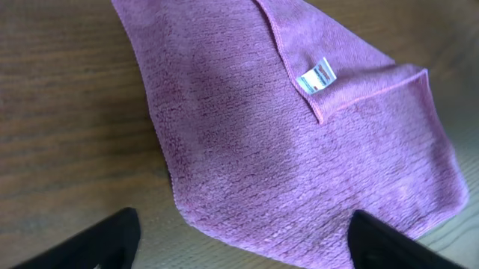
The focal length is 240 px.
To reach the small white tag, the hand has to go right.
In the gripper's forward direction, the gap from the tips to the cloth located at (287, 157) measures 0.104 metres.
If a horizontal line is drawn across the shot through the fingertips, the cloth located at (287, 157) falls above it.
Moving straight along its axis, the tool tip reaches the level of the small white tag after 0.157 metres.
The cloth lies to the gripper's right.
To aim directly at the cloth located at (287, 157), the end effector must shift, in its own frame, down.
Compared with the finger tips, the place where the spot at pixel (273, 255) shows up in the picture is lower.
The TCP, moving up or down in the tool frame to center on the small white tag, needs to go 0.020 metres up.
